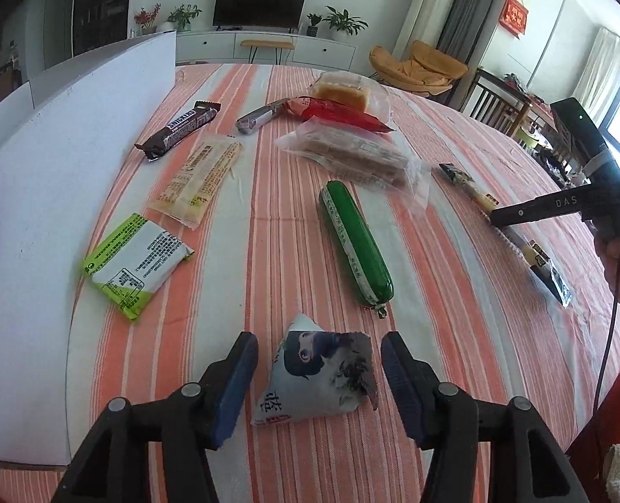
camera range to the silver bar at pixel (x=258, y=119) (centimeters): 24.3
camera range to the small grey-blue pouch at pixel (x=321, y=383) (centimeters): 9.9
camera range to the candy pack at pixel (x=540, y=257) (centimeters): 18.7
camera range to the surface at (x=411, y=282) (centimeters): 16.6
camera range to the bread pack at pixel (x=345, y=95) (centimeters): 28.5
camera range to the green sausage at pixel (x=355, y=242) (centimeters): 15.5
